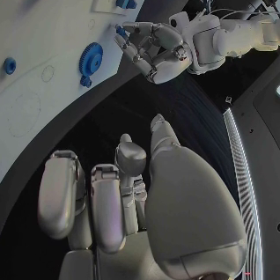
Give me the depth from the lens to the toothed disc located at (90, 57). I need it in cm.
The camera is separated from the toothed disc located at (90, 57) by 21.5 cm.
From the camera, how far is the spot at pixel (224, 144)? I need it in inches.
In camera coordinates, the spot at pixel (224, 144) has a depth of 71.6 in.
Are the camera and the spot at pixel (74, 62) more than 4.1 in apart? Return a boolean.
true
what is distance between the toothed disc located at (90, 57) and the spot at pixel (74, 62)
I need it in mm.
A straight line from the toothed disc located at (90, 57) to the spot at pixel (74, 62) would be 34 mm long.
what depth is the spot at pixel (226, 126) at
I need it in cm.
Along the camera's viewing axis, the spot at pixel (226, 126) is 244.2 cm out.
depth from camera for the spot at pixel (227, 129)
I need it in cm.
The spot at pixel (227, 129) is at a depth of 235.6 cm.
